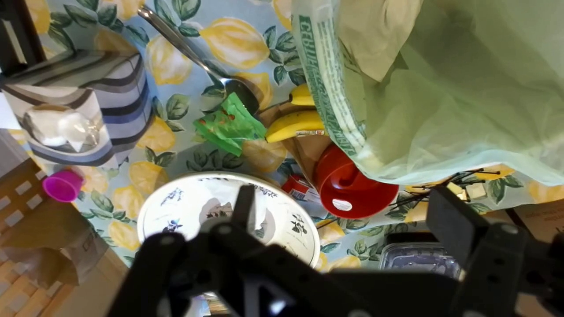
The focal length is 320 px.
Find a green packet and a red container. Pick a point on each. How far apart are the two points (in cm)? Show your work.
Green packet: pixel (228, 127), depth ≈ 49.1 cm
Red container: pixel (355, 196), depth ≈ 56.0 cm
Offset in the image plane ≈ 23.8 cm
Depth offset = 56.0 − 49.1 = 6.9 cm
Distance = √(offset in the image plane² + depth offset²) = √(23.8² + 6.9²) = 24.8 cm
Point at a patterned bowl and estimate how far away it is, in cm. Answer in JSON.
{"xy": [194, 198], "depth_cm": 60.8}
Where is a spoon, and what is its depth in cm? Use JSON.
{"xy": [234, 85], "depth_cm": 47.4}
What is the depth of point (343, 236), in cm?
65.1
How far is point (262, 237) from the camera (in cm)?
65.5
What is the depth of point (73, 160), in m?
0.418
